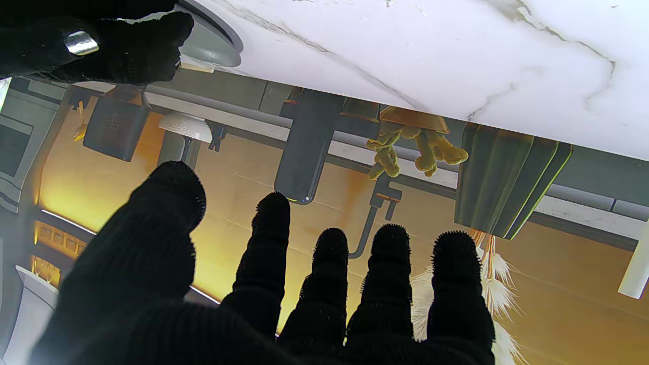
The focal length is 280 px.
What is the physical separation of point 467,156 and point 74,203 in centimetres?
94.6

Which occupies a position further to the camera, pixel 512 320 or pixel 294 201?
pixel 294 201

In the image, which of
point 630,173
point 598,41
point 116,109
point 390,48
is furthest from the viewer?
point 116,109

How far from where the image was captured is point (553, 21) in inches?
7.16

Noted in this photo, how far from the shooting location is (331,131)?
518 mm

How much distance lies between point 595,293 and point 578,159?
0.601 ft

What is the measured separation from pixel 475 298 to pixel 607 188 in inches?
16.91

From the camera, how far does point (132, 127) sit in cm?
68.7

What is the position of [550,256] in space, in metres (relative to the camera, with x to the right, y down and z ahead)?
(0.340, 0.095, 0.392)

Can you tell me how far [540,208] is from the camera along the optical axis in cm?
39.6

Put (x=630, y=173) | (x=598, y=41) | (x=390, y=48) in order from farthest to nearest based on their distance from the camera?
(x=630, y=173), (x=390, y=48), (x=598, y=41)

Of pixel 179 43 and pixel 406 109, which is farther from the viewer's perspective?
pixel 406 109

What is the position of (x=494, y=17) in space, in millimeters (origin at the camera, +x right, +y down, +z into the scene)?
(130, -124, 197)

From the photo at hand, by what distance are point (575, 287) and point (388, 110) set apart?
373mm

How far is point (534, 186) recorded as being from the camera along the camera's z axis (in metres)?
0.397

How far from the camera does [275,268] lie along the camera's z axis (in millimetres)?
119

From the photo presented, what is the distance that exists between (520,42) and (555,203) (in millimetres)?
287

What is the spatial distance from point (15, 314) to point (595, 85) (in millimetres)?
1361

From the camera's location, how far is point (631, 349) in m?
0.349

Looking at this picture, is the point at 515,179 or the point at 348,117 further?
the point at 348,117

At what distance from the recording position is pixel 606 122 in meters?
0.283

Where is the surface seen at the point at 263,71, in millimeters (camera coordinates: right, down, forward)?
(-92, -218, 512)

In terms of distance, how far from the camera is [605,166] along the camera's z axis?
367 millimetres
